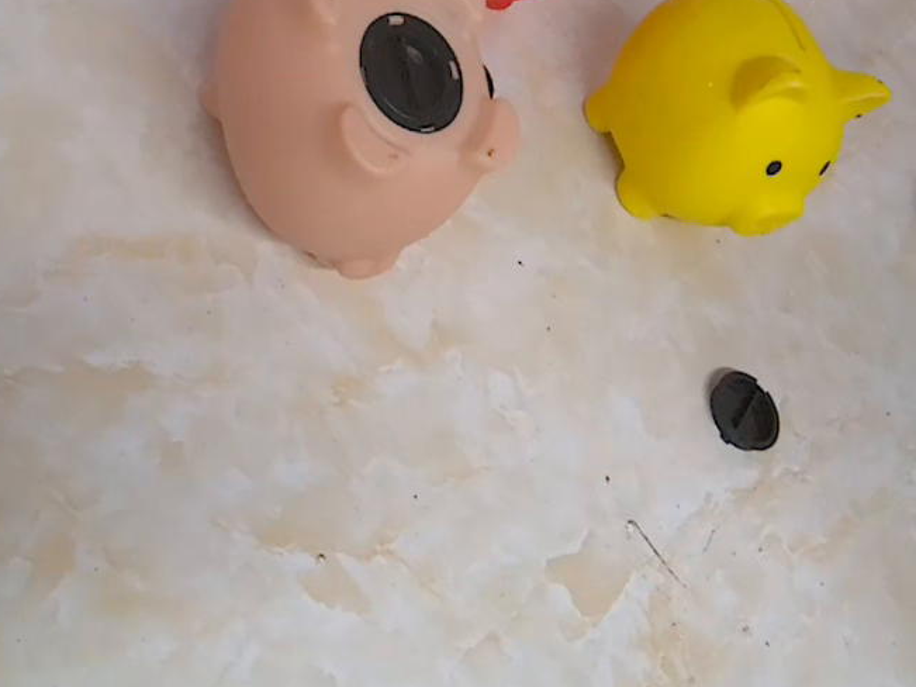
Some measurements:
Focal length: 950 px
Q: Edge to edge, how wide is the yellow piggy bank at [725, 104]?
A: For the yellow piggy bank at [725, 104], the width is 10.8 centimetres.
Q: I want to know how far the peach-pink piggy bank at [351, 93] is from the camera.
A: Measured from the camera, the peach-pink piggy bank at [351, 93] is 32.1 centimetres away.
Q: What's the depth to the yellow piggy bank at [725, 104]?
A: The camera is separated from the yellow piggy bank at [725, 104] by 42.7 centimetres.
